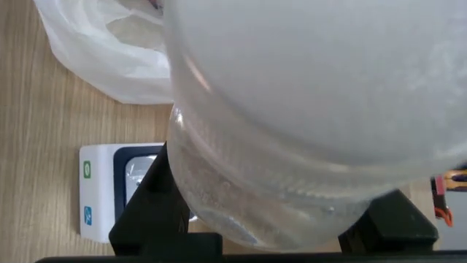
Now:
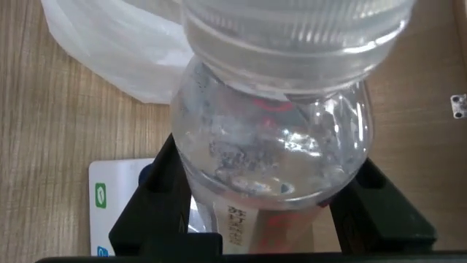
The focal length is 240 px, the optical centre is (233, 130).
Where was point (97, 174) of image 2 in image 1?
[85, 154]
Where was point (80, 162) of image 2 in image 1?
[73, 146]
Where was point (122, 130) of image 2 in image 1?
[106, 124]
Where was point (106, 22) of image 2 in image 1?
[91, 49]
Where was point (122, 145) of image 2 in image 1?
[106, 133]
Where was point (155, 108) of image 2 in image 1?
[133, 107]
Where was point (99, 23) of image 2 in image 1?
[86, 50]
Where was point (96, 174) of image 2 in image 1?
[85, 154]
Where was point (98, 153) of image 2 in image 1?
[87, 139]
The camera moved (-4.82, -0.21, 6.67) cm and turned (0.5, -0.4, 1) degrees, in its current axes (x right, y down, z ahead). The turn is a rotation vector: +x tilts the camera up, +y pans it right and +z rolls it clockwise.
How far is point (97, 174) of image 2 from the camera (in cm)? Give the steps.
In image 1: (85, 154)
Lens distortion: small
Without the rotation = (85, 154) rotated by (-0.5, 0.4, -1) degrees = (88, 159)
Parallax in y = 159 - 174 = -15 px
Pixels from centre = 159 - 130 = 29 px
Depth = (focal length * move down - pixels from centre * move ahead) / parallax = (240 * (-0.21) - 29 * 6.67) / (-15) = (-50.4 - 193.43) / (-15) = -243.83 / (-15) = 16.3 cm
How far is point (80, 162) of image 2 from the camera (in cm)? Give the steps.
In image 1: (73, 146)
Lens distortion: small
Without the rotation = (73, 146) rotated by (-0.5, 0.4, -1) degrees = (76, 151)
Parallax in y = 151 - 162 = -11 px
Pixels from centre = 151 - 130 = 21 px
Depth = (focal length * move down - pixels from centre * move ahead) / parallax = (240 * (-0.21) - 21 * 6.67) / (-11) = (-50.4 - 140.07) / (-11) = -190.47 / (-11) = 17.3 cm
